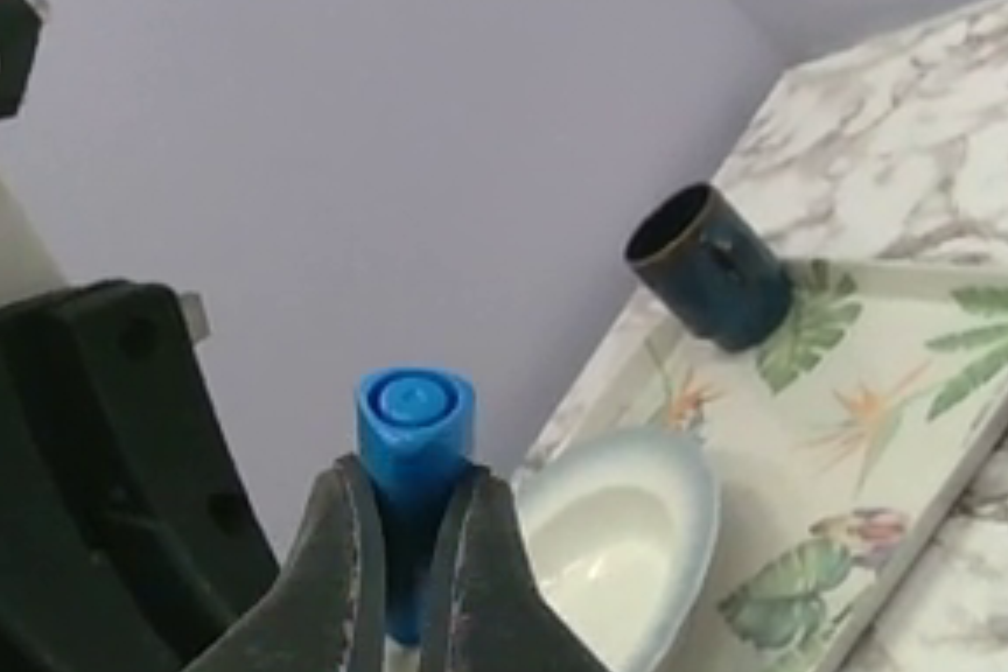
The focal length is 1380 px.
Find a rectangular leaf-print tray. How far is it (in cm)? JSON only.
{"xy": [841, 432], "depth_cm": 64.5}
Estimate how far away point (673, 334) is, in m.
0.837
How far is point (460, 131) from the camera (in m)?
0.923
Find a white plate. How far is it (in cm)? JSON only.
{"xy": [624, 516], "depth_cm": 68.8}
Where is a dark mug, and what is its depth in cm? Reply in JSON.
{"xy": [694, 253], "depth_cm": 72.7}
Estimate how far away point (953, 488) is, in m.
0.559
